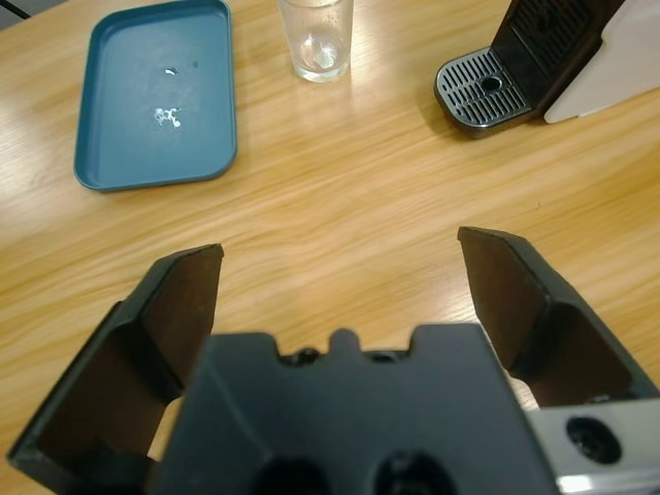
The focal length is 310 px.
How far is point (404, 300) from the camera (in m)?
0.283
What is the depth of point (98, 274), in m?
0.296
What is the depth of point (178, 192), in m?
0.314
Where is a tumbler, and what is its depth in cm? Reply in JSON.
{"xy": [317, 42], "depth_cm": 29.0}
